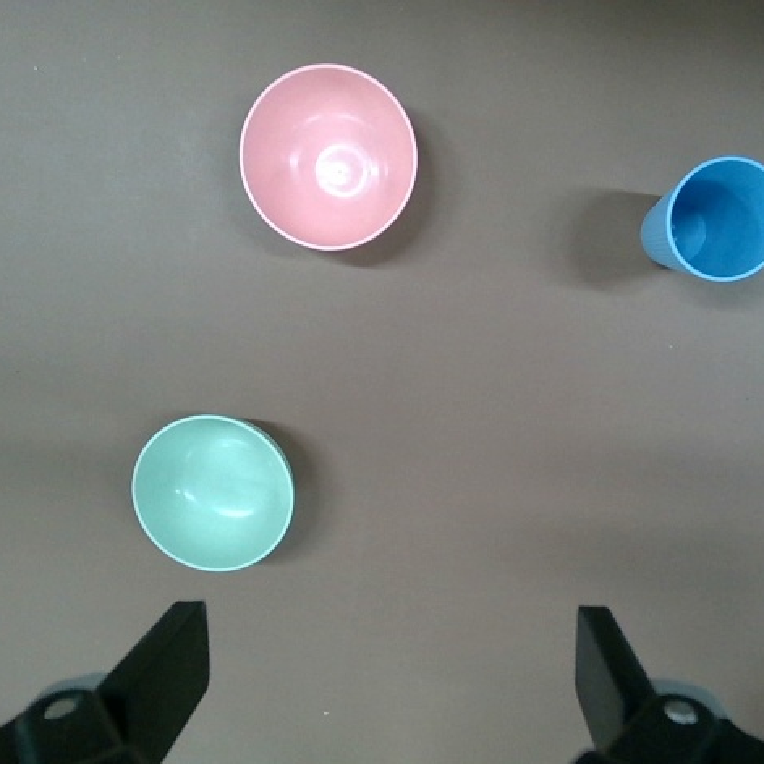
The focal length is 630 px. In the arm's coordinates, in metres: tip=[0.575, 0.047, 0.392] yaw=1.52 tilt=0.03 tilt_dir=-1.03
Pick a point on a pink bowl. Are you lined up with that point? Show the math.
Pink bowl: pixel (329, 146)
Spot straight below the gripper: (435, 398)
Gap right in the picture ≈ -0.083 m
Gap up in the picture ≈ 0.212 m
Picture right, in the arm's axes = (cos(yaw), sin(yaw)) = (cos(1.52), sin(1.52)) = (0.051, 0.999)
Picture up, in the arm's axes = (-sin(yaw), cos(yaw)) = (-0.999, 0.051)
Move = gap right × picture right + gap up × picture up = -0.083 × (0.051, 0.999) + 0.212 × (-0.999, 0.051) = (-0.216, -0.072) m
New position = tip + move = (0.575, 0.047) + (-0.216, -0.072) = (0.359, -0.025) m
Distance to move = √((-0.216)² + (-0.072)²) = 0.228 m
Lined up (within 0.02 m)? 0.228 ≥ 0.02, so no
